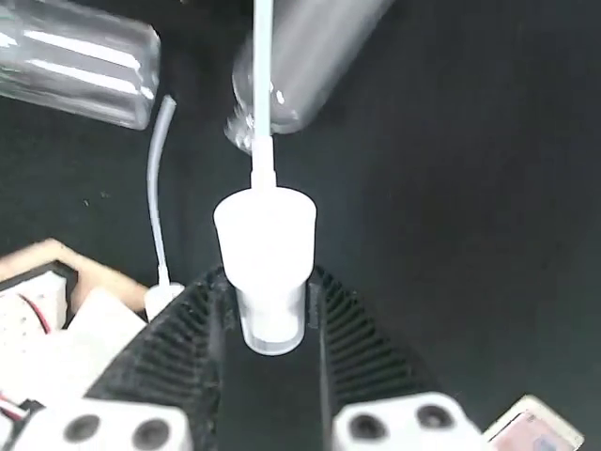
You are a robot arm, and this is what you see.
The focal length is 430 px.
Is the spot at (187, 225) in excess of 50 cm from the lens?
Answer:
No
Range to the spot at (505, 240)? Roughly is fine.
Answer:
About 26 cm.
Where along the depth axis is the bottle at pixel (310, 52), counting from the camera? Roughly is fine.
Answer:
Approximately 18 cm.
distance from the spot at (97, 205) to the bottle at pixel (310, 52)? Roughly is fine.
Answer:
About 13 cm, straight-line.
